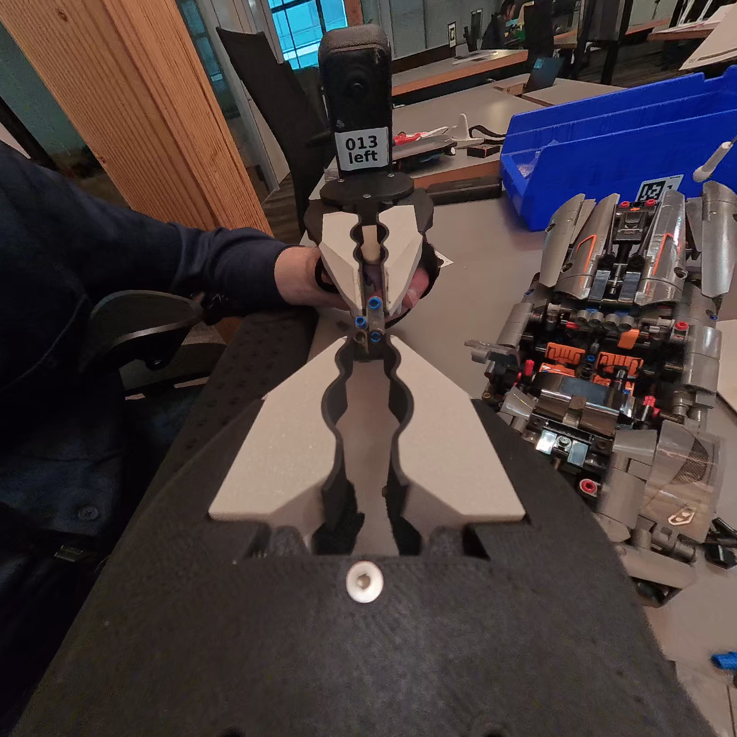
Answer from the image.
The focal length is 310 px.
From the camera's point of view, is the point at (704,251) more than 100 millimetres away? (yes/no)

Yes.

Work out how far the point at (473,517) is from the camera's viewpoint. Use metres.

0.063 metres.

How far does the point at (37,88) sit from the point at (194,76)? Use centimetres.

287.7 centimetres.

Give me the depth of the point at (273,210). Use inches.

134.1 inches.

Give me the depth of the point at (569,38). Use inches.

123.5 inches.

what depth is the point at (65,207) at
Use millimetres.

291 millimetres.

